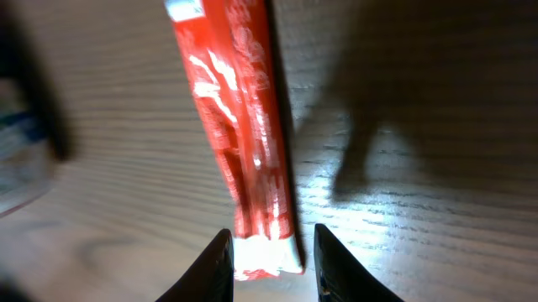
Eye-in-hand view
### How should I move, left or right, to get my gripper in line with the red packet?
left

### fingertips to the red packet, forward component along the gripper's axis only? A rough figure will do.
2 cm

